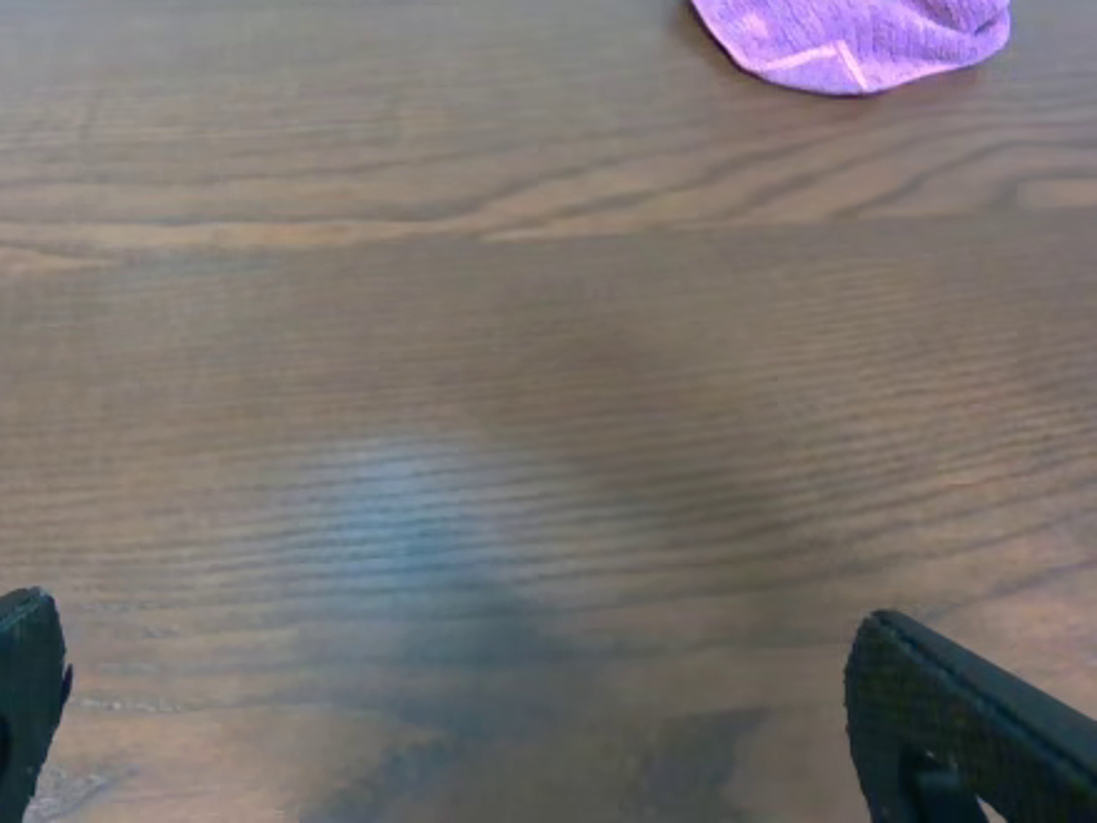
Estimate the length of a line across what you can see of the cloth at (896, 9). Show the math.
Physical size ≈ 14.2 cm
Edges: (699, 9), (1005, 9)
Size in pixels = 1005 − 699 = 306 px
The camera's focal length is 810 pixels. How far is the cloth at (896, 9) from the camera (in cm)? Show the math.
Depth = focal length × physical size / size in pixels = 810 × 14.2 / 306 = 37.6 cm
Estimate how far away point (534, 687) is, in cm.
20.9
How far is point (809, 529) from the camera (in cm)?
23.7
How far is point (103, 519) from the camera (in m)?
0.238
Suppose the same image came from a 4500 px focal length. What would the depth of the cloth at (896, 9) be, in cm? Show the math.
Depth = focal length × physical size / size in pixels = 4500 × 14.2 / 306 = 208.8 cm
